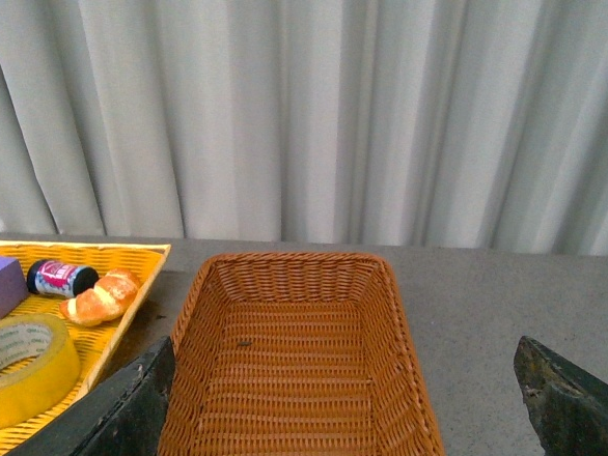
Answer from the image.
(1) Hey, is the tape at (3, 401) within 80 cm of your fingertips right now? Yes or no?
Solution: Yes
(2) Where do I need to move, side to side and up and down, to be pointing at the basket at (300, 399), in centimeters?
Solution: 1.1 cm to the left, 26.5 cm down
(3) Tell me the along-axis distance from the gripper's tips to the basket at (300, 399). Measure in centimeters.
Solution: Around 21.0 cm
